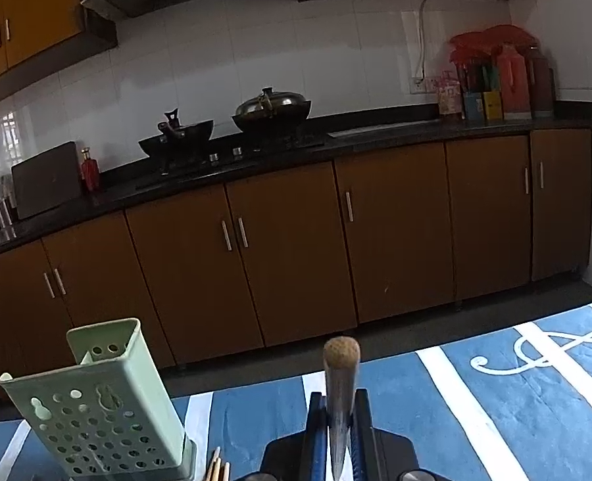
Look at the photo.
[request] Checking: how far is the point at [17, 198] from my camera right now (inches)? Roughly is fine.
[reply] about 69 inches
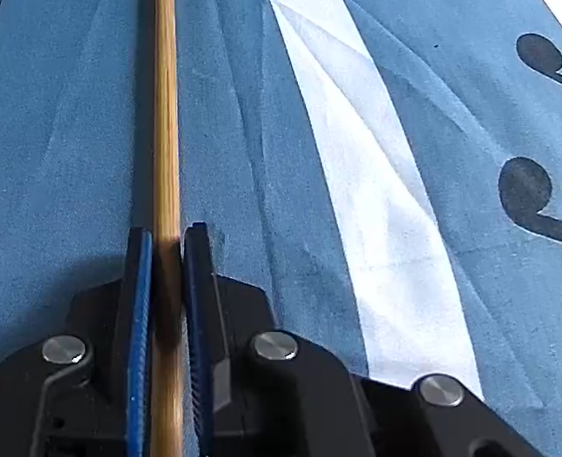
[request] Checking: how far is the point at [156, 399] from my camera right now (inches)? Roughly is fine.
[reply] about 4 inches
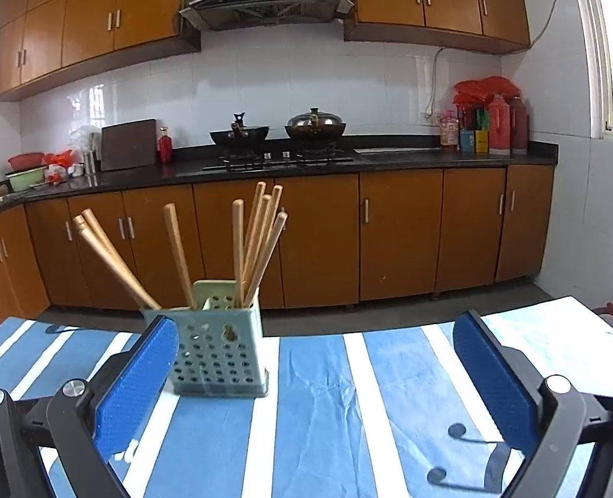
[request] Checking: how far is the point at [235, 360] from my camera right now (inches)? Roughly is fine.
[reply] about 14 inches
